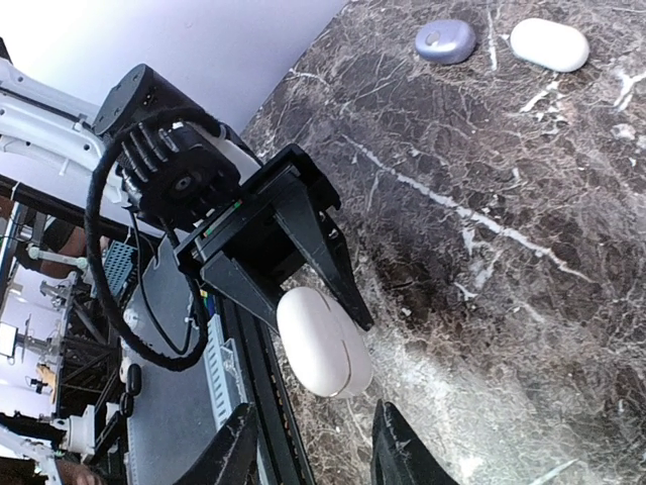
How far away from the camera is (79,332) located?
2.743 metres

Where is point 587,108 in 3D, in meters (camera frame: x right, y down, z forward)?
(0.183, -0.090, 0.168)

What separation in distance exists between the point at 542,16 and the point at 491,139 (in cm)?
13.7

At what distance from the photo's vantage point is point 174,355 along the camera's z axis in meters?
0.486

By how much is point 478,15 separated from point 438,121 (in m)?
0.134

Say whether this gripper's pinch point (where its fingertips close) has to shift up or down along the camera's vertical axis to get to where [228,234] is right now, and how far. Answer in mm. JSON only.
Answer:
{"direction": "up", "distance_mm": 56}

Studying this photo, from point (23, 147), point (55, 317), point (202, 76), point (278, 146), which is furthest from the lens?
point (55, 317)

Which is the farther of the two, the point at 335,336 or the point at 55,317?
the point at 55,317

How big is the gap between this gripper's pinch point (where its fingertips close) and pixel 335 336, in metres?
0.048

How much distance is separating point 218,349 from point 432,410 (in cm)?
28.0

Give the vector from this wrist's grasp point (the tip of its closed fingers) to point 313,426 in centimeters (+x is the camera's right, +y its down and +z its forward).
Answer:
(0.0, 9.8, 16.3)

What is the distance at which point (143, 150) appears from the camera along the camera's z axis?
0.111m

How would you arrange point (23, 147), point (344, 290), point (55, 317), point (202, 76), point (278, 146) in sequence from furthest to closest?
point (55, 317)
point (202, 76)
point (278, 146)
point (23, 147)
point (344, 290)

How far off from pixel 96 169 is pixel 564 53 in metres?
0.284

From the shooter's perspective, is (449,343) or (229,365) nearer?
(449,343)

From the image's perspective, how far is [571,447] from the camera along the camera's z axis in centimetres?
12.3

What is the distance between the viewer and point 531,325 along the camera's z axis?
0.546ft

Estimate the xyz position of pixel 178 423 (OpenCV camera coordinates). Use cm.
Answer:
(-19.1, 25.4, 41.7)

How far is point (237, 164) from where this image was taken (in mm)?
184

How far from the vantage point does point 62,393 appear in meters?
2.222

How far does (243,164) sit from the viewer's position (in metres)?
0.189

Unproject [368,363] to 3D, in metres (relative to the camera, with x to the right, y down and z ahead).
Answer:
(0.024, 0.052, 0.143)

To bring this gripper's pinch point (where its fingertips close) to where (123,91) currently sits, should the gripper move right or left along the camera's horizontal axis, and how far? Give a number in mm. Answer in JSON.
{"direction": "left", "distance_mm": 119}

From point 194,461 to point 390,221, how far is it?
371mm

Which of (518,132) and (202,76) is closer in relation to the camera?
(518,132)

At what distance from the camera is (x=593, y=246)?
0.151 meters

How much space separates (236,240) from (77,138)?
19.2 centimetres
